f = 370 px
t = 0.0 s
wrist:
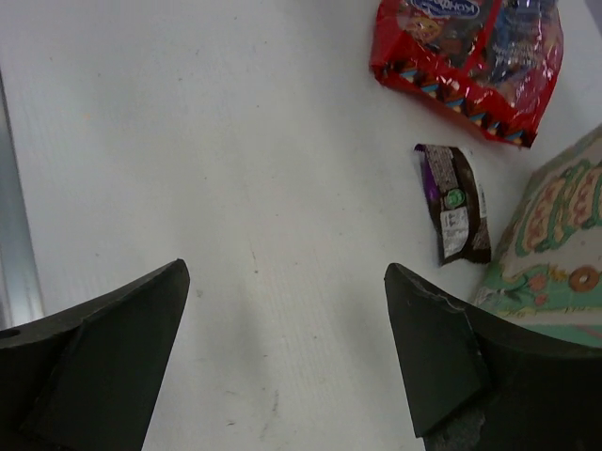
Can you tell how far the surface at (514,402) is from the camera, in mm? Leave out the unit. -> 61
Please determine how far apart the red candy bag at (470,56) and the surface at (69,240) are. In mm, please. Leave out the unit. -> 393
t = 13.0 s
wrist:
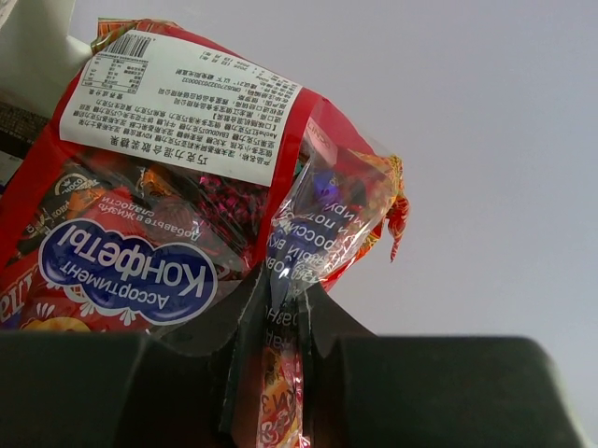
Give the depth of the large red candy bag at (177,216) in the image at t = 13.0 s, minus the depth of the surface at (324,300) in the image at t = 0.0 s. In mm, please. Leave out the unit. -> -164
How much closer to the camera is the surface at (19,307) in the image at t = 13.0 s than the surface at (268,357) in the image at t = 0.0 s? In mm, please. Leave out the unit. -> 151
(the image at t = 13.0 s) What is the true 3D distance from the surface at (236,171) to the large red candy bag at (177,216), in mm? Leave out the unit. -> 30
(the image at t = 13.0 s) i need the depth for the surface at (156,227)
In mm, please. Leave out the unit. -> 148
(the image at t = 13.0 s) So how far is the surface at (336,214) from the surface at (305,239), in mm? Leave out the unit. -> 17
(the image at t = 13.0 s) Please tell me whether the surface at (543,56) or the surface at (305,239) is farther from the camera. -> surface at (543,56)
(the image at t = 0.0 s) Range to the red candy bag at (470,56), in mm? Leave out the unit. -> 358
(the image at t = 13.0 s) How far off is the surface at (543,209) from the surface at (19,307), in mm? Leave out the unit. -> 437
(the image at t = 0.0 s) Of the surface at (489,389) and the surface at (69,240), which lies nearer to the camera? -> surface at (489,389)
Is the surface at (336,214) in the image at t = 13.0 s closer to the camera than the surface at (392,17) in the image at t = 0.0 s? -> Yes.
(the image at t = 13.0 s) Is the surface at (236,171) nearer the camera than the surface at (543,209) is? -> Yes.
